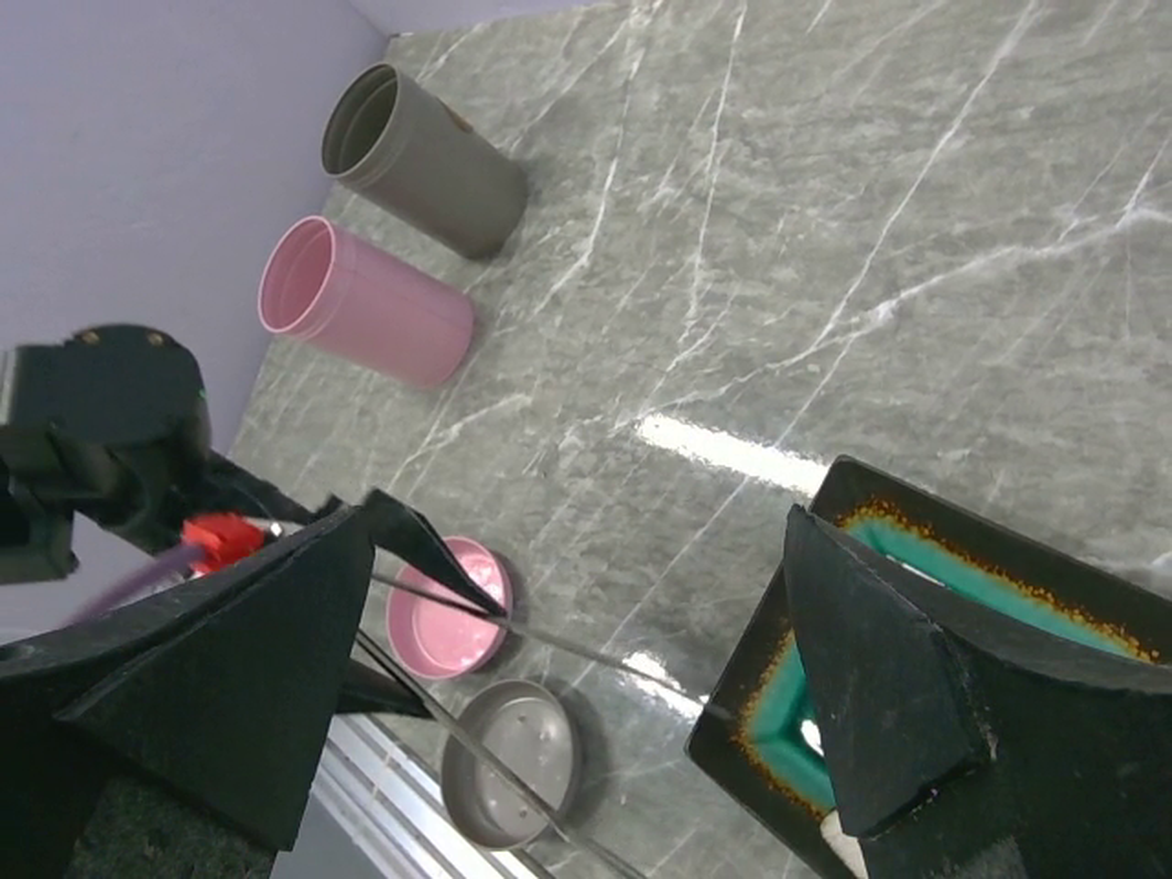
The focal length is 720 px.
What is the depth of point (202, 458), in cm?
30.6
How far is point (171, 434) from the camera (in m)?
0.273
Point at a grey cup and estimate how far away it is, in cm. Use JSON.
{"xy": [396, 145], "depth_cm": 57.9}
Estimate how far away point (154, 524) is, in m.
0.318
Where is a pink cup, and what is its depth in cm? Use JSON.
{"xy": [336, 293], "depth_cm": 57.5}
